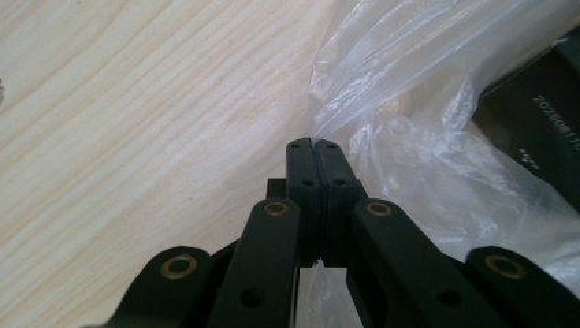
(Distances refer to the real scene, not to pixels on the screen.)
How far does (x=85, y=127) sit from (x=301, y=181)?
11.7cm

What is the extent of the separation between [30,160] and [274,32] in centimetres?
13.1

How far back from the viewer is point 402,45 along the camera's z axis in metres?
0.11

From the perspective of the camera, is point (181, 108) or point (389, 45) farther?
point (181, 108)

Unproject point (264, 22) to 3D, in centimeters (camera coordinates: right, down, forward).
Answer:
(-1.2, -6.4, 13.4)

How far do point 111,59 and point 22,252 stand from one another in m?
0.10

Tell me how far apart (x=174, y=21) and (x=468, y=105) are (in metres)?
0.13

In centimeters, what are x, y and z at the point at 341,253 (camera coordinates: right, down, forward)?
(1.4, 2.5, 8.3)

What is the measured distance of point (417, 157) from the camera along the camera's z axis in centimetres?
10.4

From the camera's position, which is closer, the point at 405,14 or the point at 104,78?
the point at 405,14

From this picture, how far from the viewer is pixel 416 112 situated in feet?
0.35

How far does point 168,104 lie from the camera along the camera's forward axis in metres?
0.14

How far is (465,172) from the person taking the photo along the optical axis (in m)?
0.10

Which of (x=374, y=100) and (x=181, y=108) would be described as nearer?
(x=374, y=100)

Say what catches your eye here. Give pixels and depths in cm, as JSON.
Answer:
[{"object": "bag", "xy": [424, 170], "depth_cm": 10.3}, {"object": "box", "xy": [539, 137], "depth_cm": 9.2}]

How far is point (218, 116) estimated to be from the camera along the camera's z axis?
0.13 m

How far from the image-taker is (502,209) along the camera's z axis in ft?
0.32

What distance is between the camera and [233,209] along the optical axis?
127 mm
